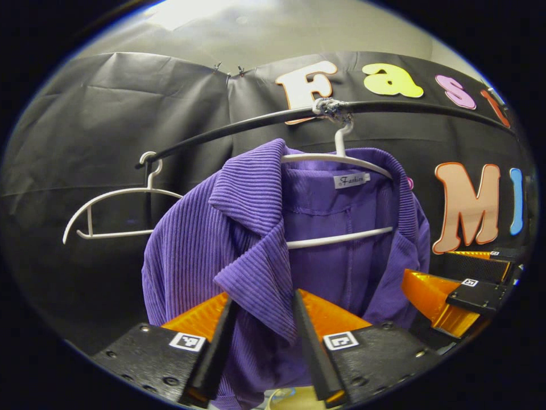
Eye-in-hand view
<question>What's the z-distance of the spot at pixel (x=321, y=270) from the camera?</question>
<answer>7 in.</answer>
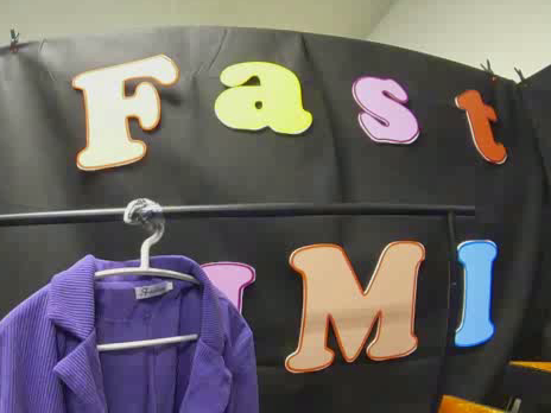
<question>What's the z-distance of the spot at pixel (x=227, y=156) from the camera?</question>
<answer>32 in.</answer>
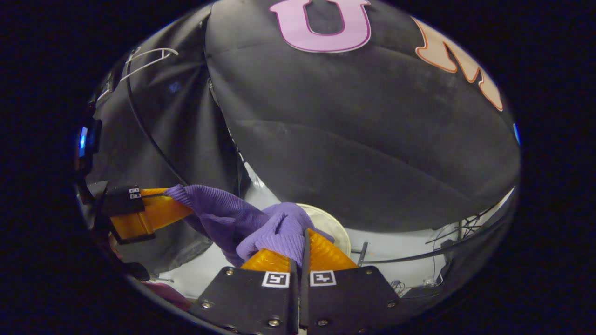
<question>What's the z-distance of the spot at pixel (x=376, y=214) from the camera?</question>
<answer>22 in.</answer>
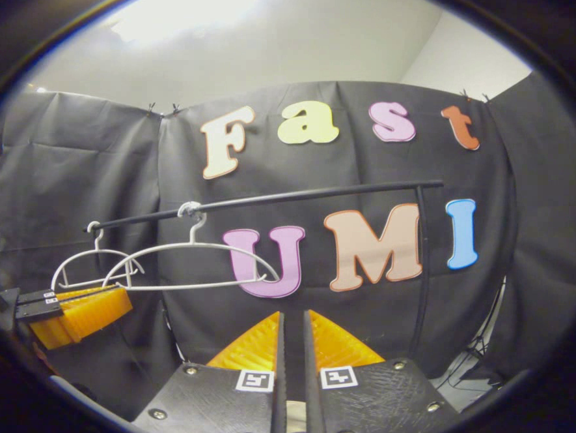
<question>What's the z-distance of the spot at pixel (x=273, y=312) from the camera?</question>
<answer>26 in.</answer>
